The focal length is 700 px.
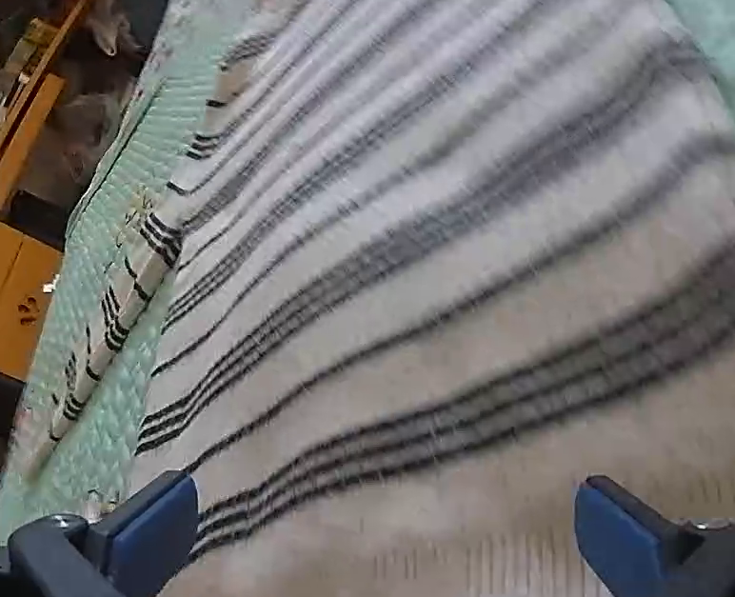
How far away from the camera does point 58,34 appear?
6.705 ft

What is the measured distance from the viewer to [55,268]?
5.634ft

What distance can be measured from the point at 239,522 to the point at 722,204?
0.797 ft

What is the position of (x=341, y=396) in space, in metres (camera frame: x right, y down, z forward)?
(-0.011, 0.040, 0.286)

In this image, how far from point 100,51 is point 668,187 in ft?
8.177

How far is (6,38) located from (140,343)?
227.7 centimetres

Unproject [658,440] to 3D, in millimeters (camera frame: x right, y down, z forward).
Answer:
(75, 37, 170)

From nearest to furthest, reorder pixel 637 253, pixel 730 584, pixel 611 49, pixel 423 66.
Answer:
pixel 730 584
pixel 637 253
pixel 611 49
pixel 423 66

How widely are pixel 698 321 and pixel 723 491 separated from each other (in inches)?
1.81

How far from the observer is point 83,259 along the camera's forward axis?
37.09 inches

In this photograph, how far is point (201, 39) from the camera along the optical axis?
3.390ft

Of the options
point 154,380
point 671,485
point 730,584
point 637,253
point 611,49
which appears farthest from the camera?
point 154,380

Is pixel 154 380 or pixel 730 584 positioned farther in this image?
pixel 154 380

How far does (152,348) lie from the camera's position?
0.553m

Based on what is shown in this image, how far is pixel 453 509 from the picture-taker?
0.713 ft

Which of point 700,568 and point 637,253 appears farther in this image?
point 637,253

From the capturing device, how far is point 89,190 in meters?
1.138

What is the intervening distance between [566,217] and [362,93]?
21.0cm

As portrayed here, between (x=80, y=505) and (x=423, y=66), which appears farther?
(x=80, y=505)

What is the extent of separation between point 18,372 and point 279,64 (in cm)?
126.7

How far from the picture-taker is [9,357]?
1531 mm

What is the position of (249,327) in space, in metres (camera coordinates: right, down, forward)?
(-0.063, 0.015, 0.377)

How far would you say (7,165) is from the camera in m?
1.797
